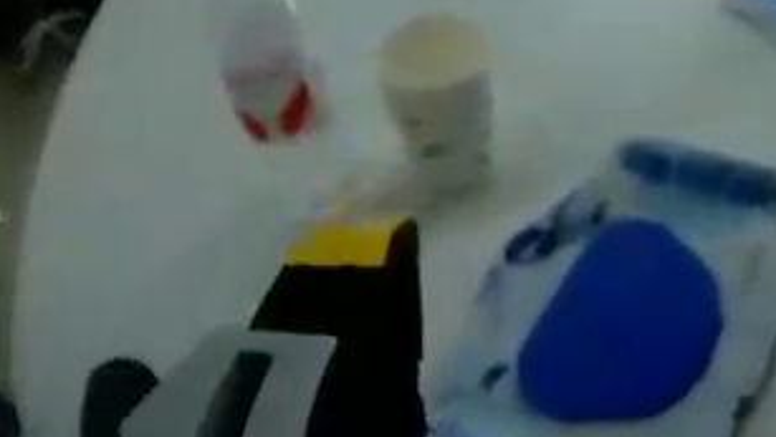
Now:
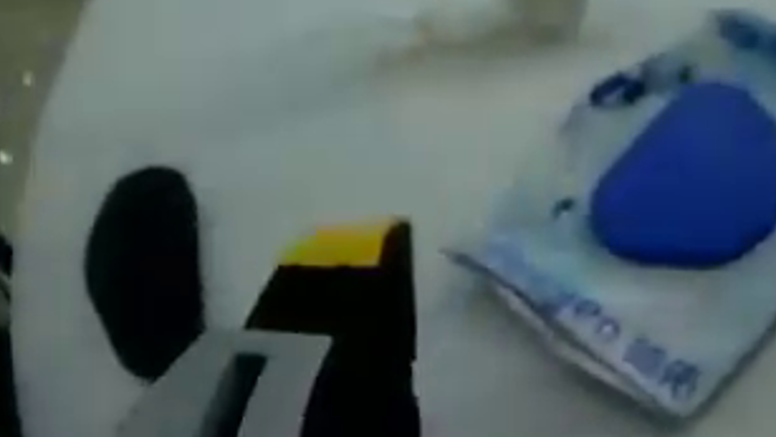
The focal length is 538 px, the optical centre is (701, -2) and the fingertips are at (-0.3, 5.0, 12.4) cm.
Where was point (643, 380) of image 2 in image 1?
out of view
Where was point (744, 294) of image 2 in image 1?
out of view
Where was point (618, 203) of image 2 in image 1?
[545, 366]
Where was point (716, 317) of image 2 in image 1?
out of view
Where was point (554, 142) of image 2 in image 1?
[476, 307]
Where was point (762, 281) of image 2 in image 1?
[699, 425]
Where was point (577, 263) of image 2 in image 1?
[515, 432]
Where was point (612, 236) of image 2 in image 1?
[544, 402]
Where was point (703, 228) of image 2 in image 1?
[633, 382]
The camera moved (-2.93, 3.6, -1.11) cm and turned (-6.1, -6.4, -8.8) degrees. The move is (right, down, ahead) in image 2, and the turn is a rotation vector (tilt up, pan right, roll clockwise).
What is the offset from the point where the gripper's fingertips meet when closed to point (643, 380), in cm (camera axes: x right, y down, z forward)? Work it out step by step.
Same point in image 1: out of view, so can't triangulate
Estimated depth: about 14.0 cm
Right of the camera: about -1.9 cm
Down from the camera: about 12.3 cm
Offset = (right, down, depth) - fingertips = (-1.9, 12.3, 14.0) - (-0.3, 5.0, 12.4) = (-1.6, 7.3, 1.6) cm
Is that point where the fingertips would close? no
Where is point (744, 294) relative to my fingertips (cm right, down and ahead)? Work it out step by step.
Same point in image 1: out of view, so can't triangulate
Estimated depth: about 17.9 cm
Right of the camera: about 1.6 cm
Down from the camera: about 11.1 cm
Offset = (right, down, depth) - fingertips = (1.6, 11.1, 17.9) - (-0.3, 5.0, 12.4) = (1.9, 6.1, 5.5) cm
Is that point where the fingertips would close? no
